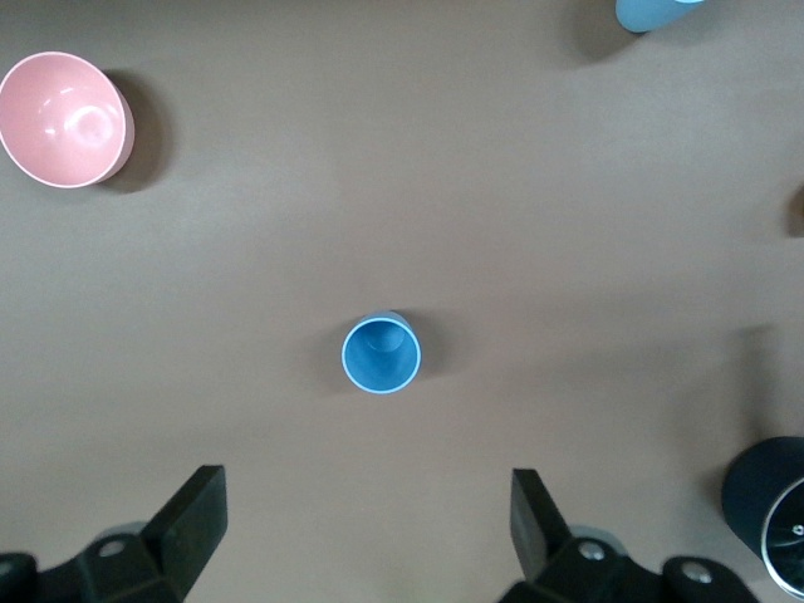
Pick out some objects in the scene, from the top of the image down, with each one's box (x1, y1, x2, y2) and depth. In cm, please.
1. pink bowl: [0, 52, 134, 188], 53.7 cm
2. blue cup: [342, 312, 421, 394], 58.1 cm
3. black cup: [721, 437, 804, 599], 54.7 cm

